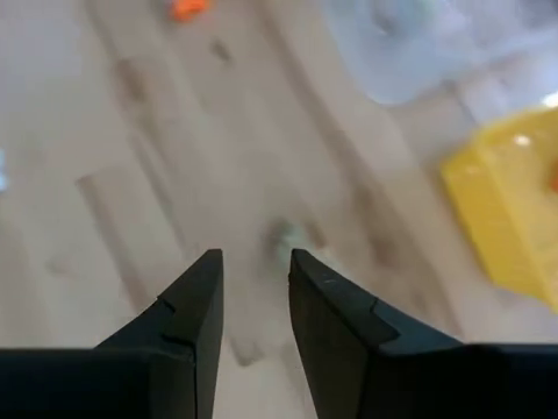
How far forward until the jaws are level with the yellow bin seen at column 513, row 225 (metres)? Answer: 0.095
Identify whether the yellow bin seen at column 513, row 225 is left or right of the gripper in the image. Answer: right
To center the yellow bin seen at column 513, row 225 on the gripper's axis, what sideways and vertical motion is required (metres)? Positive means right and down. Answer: (0.147, 0.027)
